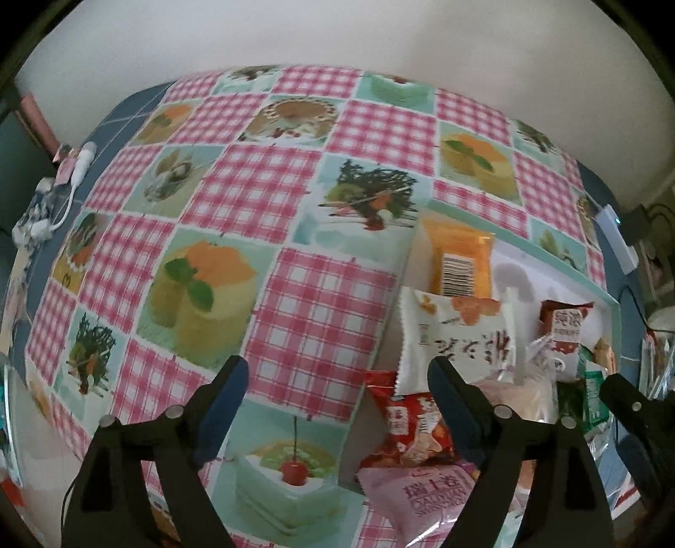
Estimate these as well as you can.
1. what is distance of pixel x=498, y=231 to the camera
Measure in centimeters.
19.9 centimeters.
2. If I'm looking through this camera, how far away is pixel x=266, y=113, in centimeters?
28.8 centimeters.
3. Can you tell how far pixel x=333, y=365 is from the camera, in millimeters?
186 millimeters.
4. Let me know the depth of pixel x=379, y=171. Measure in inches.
9.8 inches.
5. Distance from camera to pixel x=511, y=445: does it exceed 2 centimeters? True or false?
True.
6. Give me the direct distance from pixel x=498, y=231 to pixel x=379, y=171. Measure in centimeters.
13.4 centimeters.
